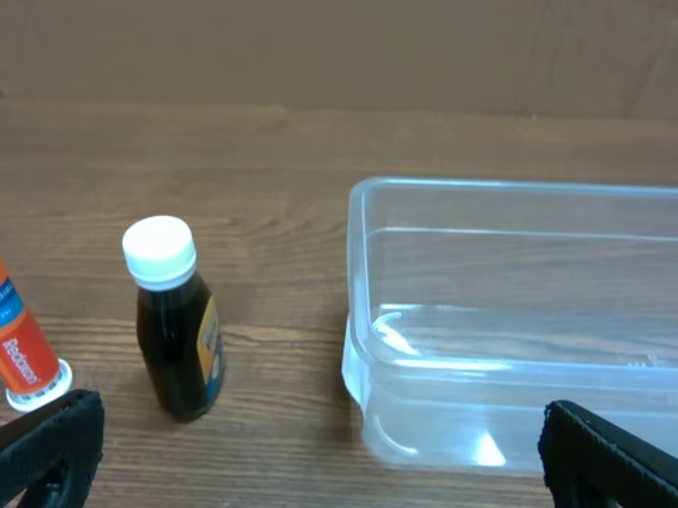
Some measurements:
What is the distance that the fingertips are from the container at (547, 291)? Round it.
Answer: It's 26 centimetres.
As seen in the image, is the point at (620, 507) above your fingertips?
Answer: No.
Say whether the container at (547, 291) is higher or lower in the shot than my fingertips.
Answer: In the shot, the container at (547, 291) appears higher than the fingertips.
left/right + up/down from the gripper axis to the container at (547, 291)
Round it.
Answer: Move the gripper 15 centimetres right and 9 centimetres down.
